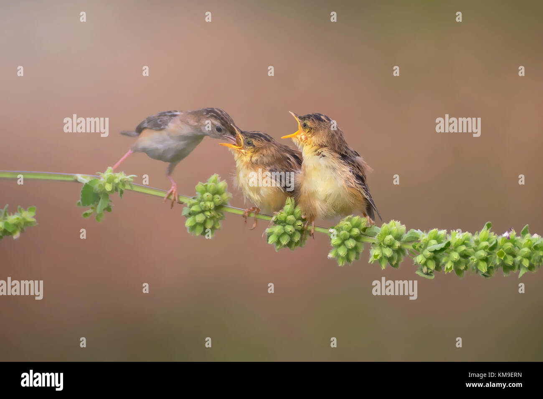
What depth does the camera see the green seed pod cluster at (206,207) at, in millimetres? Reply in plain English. The distance between the lens and the green seed pod cluster at (206,207) is 504 mm.
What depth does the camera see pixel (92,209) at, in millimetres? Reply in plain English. The distance between the lens and pixel (92,209) is 528 mm.
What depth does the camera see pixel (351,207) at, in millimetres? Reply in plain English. The distance between the lens and pixel (351,207) is 554 mm.
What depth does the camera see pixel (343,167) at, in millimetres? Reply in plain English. The distance between the lens and pixel (343,167) is 548 mm.
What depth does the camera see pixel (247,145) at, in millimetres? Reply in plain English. The distance between the lens and pixel (247,145) is 595 mm.
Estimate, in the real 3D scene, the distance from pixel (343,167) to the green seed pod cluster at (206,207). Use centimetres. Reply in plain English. Going straight from pixel (343,167) to the green seed pod cluster at (206,207) covers 10.6 cm.
